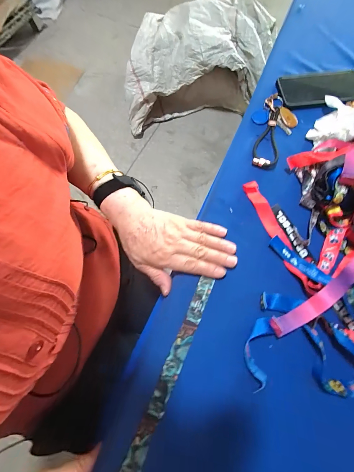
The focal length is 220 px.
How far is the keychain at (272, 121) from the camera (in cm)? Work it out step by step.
Opposite edges: (277, 93), (258, 168)
Actual size ≈ 13.8 cm
Size in pixels = √((277 - 258)² + (168 - 93)²) = 77 px
Distance from the camera = focal length · actual size / size in pixels = 220 · 13.8 / 77 = 39.4 cm
